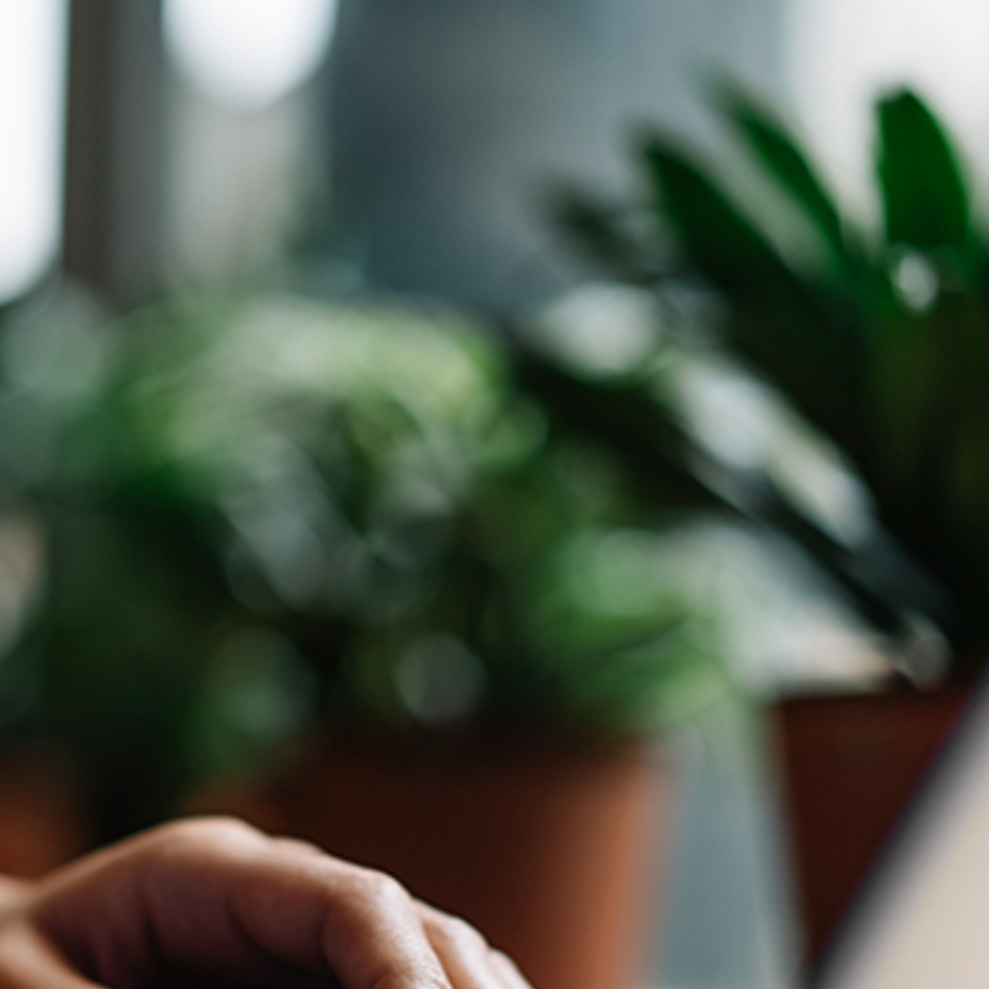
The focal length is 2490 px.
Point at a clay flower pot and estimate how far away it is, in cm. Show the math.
Position in the image: (501, 849)
Edges: (280, 771), (645, 903)
Apparent size = √((645 − 280)² + (903 − 771)²) = 388 px
Real size ≈ 15.1 cm
Depth = focal length × real size / apparent size = 2490 × 15.1 / 388 = 96.9 cm
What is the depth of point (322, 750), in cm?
99.4
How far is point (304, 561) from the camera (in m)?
1.086
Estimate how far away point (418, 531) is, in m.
1.022
